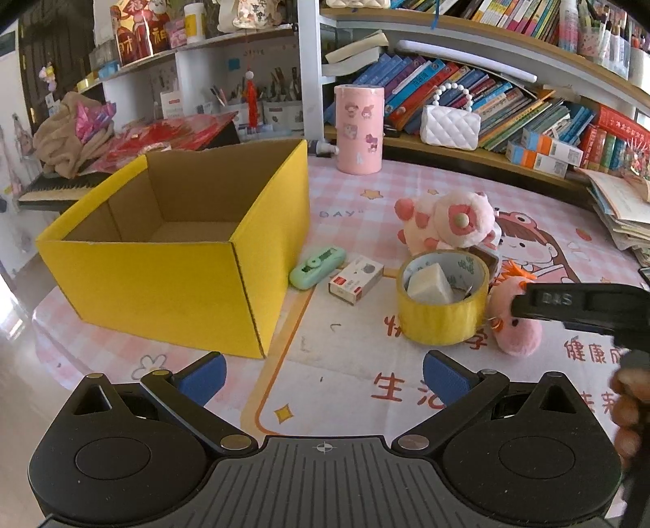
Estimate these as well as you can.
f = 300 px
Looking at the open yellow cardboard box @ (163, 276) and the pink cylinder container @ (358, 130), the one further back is the pink cylinder container.
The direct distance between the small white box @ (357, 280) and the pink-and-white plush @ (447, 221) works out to 10.5 centimetres.
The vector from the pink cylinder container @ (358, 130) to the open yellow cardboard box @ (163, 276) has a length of 41.7 centimetres.
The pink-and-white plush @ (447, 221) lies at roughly 26.8 centimetres from the camera.
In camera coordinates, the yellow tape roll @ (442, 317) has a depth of 22.5 centimetres.
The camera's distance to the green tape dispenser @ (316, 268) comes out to 31.1 centimetres.
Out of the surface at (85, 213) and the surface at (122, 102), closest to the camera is the surface at (85, 213).
